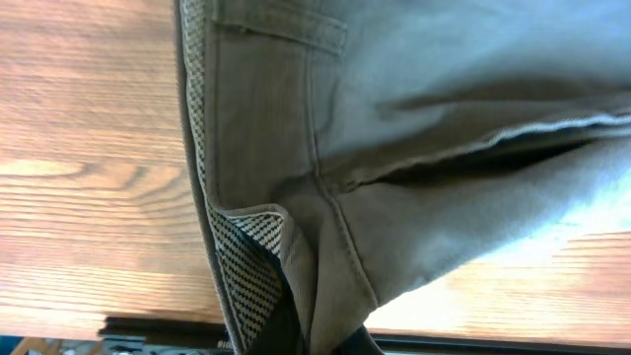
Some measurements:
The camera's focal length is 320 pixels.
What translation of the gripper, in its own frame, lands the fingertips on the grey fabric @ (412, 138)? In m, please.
Travel 0.06 meters to the right, 0.01 meters up and 0.11 meters forward.

